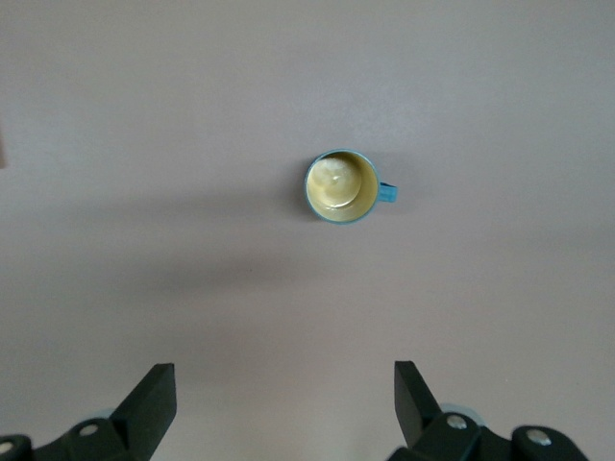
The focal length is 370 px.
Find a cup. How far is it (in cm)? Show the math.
Location: (344, 187)
Edge pixels: (315, 160), (368, 213)
Size in the image = sqrt((368 - 315)**2 + (213 - 160)**2) = 75 px
Real size ~ 9.7 cm
Depth = focal length * real size / size in the image = 370 * 9.7 / 75 = 47.9 cm
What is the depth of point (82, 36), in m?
0.448
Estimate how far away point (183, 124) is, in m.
0.473
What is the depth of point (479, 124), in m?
0.481
